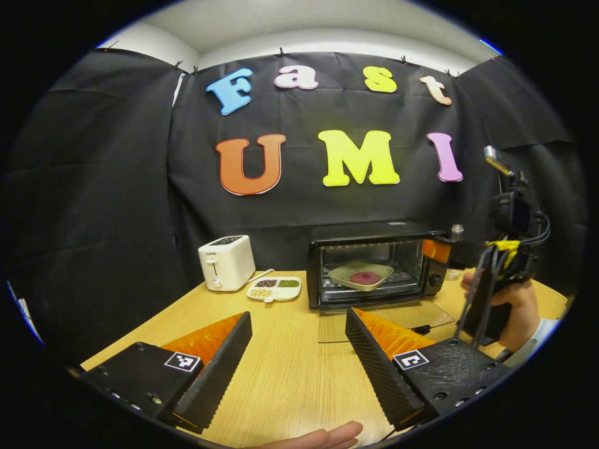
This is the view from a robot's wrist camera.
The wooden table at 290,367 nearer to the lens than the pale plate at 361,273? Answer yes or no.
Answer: Yes
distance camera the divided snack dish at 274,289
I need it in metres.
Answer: About 0.516 m
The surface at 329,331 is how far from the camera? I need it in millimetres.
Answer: About 332 mm
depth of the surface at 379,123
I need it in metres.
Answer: About 0.744 m
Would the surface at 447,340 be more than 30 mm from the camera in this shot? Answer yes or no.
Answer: Yes
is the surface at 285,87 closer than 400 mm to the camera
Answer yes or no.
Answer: No
